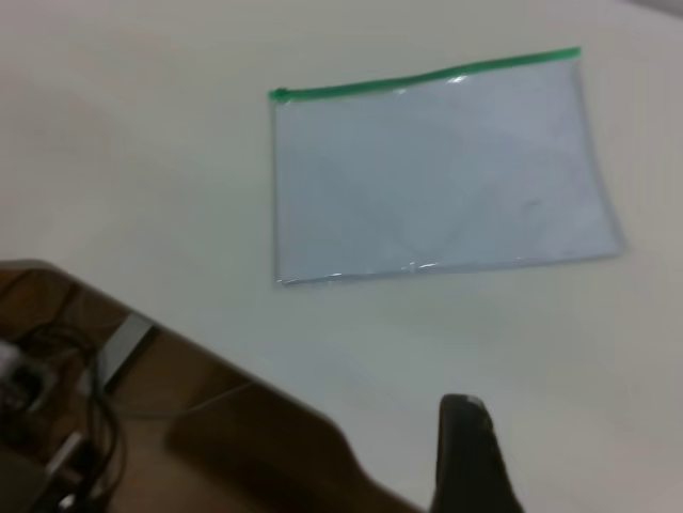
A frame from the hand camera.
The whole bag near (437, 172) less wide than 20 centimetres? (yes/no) No
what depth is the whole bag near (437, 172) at Around 60.4 centimetres.
